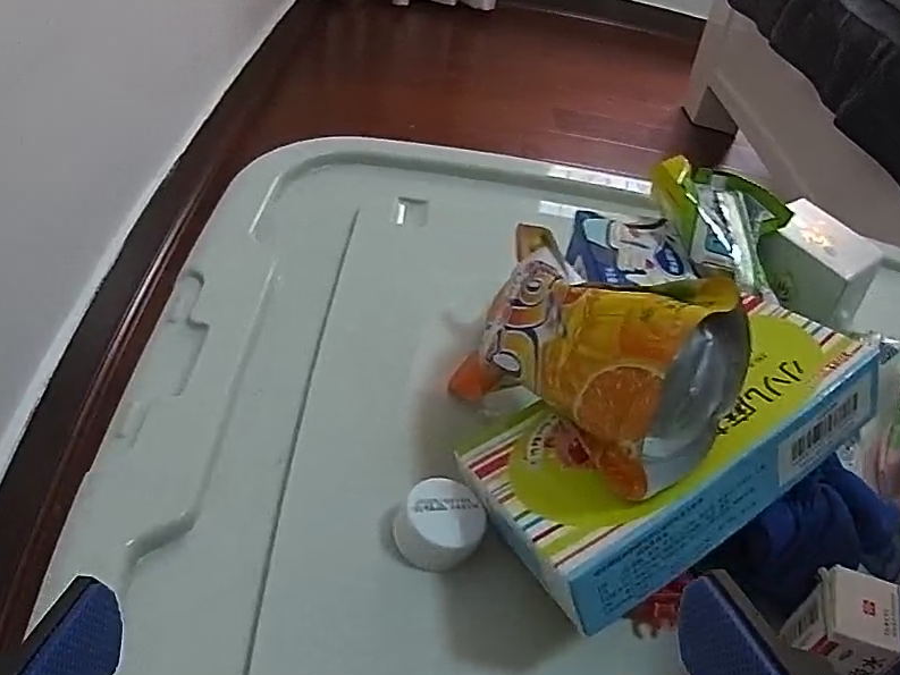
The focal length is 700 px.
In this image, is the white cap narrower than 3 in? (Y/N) Y.
